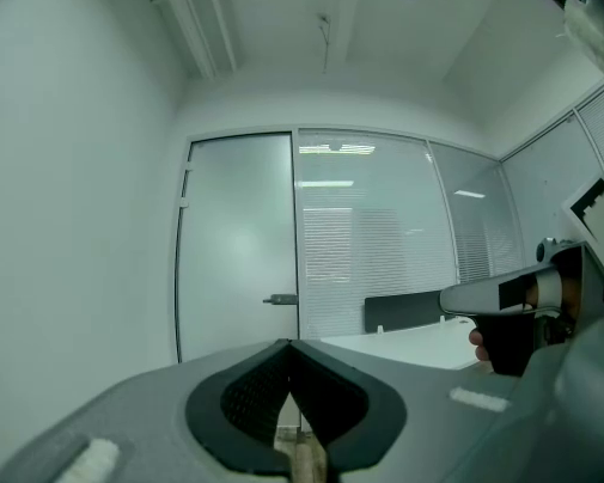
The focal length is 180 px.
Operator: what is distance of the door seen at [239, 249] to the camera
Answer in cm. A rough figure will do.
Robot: ~119 centimeters
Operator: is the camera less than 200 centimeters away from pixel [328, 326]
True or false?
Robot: true
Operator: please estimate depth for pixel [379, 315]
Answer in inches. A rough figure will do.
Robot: ~44 inches
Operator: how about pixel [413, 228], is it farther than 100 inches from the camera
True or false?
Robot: false
